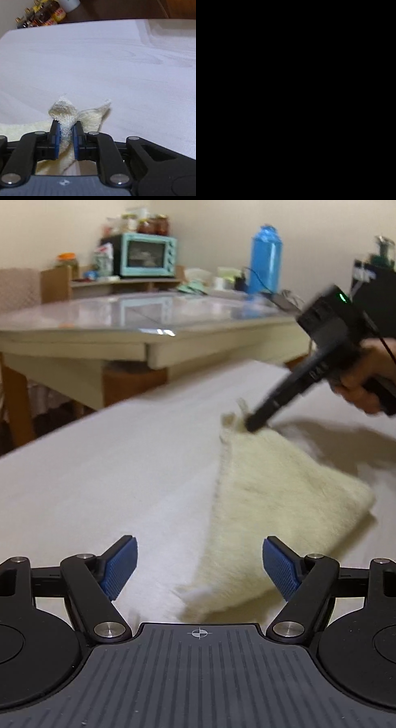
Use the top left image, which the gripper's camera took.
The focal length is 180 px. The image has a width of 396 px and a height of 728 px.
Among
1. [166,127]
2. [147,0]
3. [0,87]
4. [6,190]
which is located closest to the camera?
[6,190]

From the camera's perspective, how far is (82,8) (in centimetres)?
187.0

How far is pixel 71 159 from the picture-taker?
0.493ft

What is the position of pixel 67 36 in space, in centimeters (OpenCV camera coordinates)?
(-4.7, -10.0, 28.8)

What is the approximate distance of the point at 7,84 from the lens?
29.2 cm

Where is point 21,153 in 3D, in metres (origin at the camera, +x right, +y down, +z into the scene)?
(-0.032, 0.025, 0.073)

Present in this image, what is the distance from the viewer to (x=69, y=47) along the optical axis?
26.6 cm

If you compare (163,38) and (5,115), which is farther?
(5,115)

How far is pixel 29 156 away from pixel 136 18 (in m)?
1.49

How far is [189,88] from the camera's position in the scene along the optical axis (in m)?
0.15

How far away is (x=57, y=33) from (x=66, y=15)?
1.81m

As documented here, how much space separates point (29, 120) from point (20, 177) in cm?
16.8

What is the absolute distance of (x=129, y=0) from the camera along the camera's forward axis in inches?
61.25

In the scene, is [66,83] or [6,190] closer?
[6,190]

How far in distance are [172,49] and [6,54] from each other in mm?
357

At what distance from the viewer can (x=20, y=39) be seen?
390 millimetres

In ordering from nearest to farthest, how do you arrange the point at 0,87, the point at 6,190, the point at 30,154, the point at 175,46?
the point at 6,190
the point at 30,154
the point at 175,46
the point at 0,87

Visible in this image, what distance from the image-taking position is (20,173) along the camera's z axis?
5.7 centimetres

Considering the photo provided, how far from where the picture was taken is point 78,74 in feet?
0.73

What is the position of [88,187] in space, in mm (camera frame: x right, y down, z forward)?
(-2, 29, 55)

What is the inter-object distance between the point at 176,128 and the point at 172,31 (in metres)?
0.12

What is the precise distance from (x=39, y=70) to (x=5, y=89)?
0.08m

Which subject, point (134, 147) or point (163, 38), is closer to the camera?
point (134, 147)
